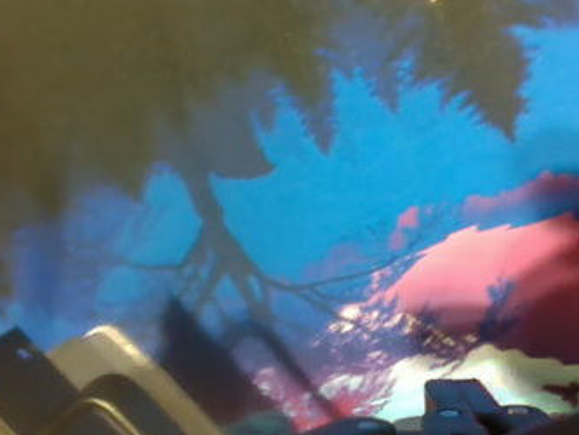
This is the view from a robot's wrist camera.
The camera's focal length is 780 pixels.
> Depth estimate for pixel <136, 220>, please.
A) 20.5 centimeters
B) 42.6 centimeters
B
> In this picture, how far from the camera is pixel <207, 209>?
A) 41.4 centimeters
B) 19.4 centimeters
A
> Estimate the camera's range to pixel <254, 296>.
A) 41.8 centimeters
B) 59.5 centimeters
A
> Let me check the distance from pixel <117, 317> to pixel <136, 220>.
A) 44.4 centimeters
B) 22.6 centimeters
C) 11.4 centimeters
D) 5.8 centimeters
D
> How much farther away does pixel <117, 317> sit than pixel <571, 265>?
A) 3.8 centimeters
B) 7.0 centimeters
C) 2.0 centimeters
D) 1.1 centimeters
B
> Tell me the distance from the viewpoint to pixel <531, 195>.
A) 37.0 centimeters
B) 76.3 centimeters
A
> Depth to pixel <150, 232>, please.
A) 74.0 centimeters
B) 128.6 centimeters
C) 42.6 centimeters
C
